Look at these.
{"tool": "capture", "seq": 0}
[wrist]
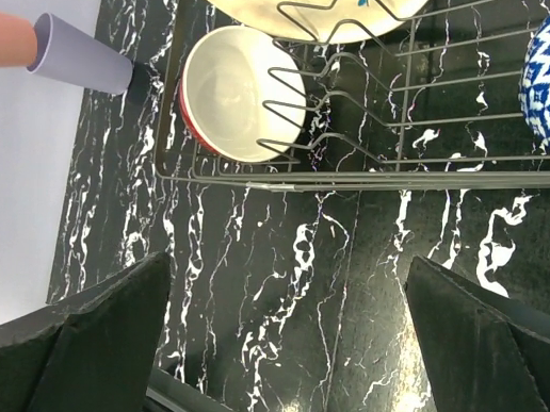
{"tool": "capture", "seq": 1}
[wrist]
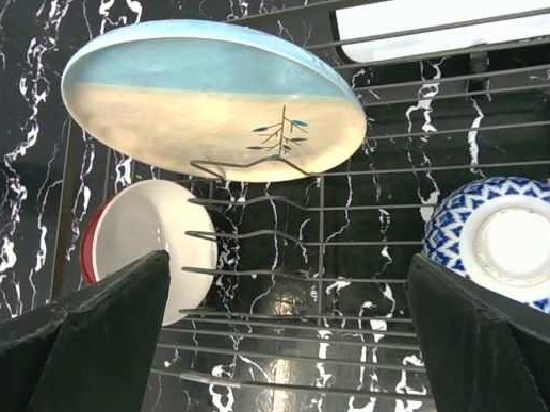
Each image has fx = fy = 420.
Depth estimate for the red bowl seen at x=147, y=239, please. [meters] roughly 0.354 m
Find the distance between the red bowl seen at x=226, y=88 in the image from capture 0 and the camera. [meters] roughly 0.374 m
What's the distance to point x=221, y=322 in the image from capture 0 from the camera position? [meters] roughly 0.459 m
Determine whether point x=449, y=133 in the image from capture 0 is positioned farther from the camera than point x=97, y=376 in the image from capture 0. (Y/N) Y
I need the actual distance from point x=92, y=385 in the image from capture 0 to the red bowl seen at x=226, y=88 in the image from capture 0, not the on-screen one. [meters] roughly 0.316 m
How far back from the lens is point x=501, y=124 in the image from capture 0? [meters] roughly 0.301 m
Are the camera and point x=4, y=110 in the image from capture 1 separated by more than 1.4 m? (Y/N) N
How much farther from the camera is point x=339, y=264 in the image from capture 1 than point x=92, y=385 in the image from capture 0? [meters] 0.275 m
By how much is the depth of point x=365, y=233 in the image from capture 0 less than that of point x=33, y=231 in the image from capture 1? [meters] 0.140 m
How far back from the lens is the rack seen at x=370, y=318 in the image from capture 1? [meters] roughly 0.350 m
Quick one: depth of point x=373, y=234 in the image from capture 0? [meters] roughly 0.356 m
